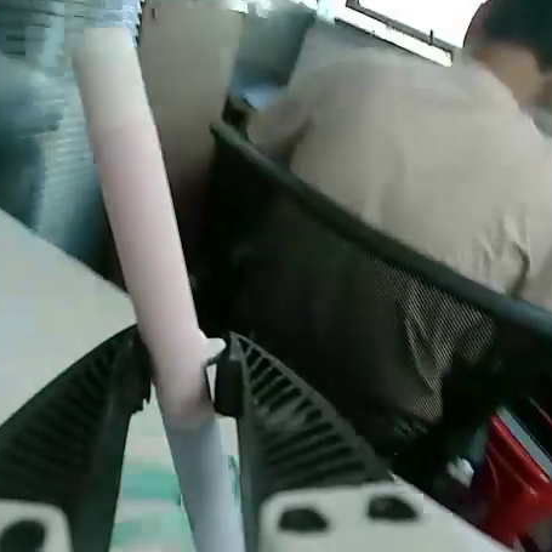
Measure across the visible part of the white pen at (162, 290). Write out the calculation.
Physical span ≈ 1.4 cm
Opposite edges: (131, 298), (189, 284)
Span in pixels = √((189 - 131)² + (298 - 284)²) = 60 px
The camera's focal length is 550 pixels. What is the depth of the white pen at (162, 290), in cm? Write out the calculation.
Distance = focal length · physical span / span in pixels = 550 · 1.4 / 60 = 12.8 cm
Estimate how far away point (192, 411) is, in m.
0.136
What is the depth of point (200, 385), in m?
0.135
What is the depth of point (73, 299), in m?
0.599
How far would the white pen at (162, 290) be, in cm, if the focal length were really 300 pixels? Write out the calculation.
Distance = focal length · physical span / span in pixels = 300 · 1.4 / 60 = 7.0 cm
